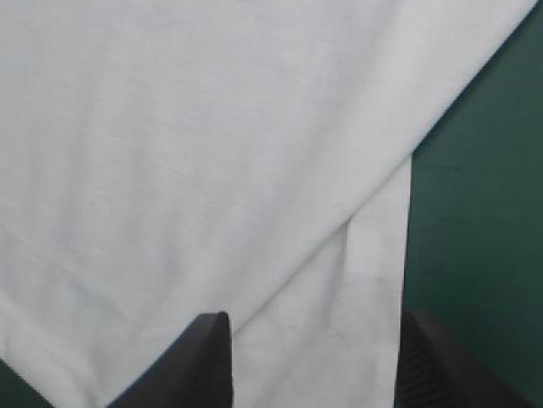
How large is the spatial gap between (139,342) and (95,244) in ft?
0.165

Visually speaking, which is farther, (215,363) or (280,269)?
(280,269)

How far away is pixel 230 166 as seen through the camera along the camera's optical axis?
26.8cm

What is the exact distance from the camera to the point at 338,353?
0.808 ft

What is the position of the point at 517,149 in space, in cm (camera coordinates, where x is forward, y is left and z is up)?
(24.3, -10.1, 2.2)

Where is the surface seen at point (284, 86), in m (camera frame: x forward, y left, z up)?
(0.264, -0.006, 0.052)

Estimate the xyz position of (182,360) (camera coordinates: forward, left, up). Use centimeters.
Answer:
(9.8, 1.4, -2.5)

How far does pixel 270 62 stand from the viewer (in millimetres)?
267

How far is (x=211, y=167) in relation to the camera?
0.271 metres

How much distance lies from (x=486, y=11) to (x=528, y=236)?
9.3 cm

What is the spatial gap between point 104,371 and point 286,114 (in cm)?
14.3

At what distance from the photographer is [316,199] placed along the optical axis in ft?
0.805

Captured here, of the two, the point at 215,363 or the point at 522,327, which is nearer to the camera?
the point at 215,363

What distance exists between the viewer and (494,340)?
0.236 meters

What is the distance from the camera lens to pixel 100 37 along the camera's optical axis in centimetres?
29.4

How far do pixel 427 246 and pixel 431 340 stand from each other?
150 mm

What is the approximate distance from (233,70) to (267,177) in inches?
2.07

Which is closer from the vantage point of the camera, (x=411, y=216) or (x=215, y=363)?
(x=215, y=363)

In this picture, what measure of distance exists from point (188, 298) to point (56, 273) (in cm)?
7.0

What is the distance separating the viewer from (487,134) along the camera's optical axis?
0.809 feet

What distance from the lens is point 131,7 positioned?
0.289 m
